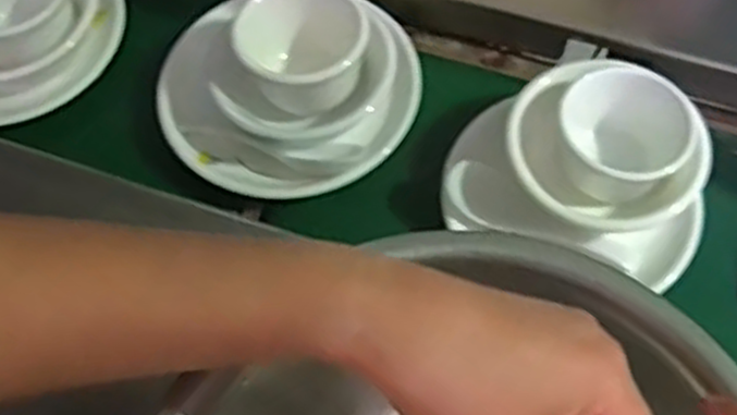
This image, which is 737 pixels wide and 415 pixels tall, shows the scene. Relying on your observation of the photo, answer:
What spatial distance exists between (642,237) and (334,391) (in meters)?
0.208

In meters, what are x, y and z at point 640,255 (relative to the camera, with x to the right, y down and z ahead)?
(0.161, 0.028, 0.491)

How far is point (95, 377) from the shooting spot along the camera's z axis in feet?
1.023

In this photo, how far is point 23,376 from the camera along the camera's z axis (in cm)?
30.6

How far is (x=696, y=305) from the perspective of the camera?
1.530ft

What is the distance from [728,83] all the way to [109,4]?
1.383 ft

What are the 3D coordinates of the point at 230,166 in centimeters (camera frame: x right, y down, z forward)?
(-8.3, -2.6, 54.0)

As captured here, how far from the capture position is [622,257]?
1.614 feet

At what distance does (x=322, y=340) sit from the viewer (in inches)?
10.31

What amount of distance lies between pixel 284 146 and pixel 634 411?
0.992ft

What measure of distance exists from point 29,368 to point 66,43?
312 millimetres

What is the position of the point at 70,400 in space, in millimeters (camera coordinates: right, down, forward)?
(-144, 94, 435)

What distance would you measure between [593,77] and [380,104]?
138 millimetres

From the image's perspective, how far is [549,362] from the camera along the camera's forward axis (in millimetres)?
268

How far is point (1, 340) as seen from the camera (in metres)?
0.295

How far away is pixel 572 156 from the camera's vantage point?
49.5 centimetres

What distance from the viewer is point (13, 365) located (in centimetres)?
30.2
